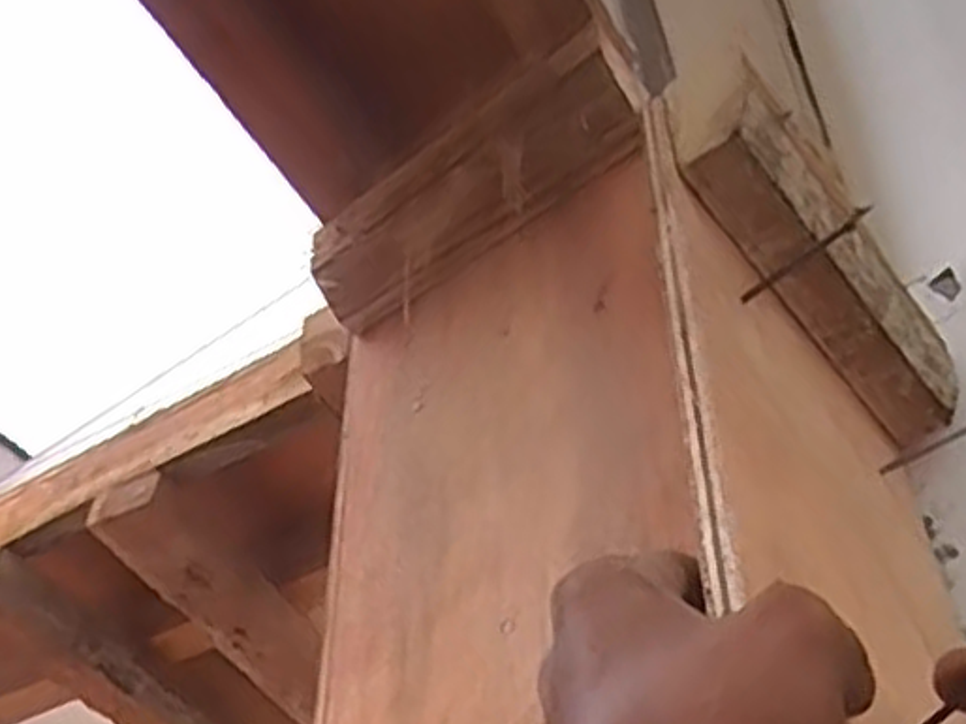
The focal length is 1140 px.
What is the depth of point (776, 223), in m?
0.44
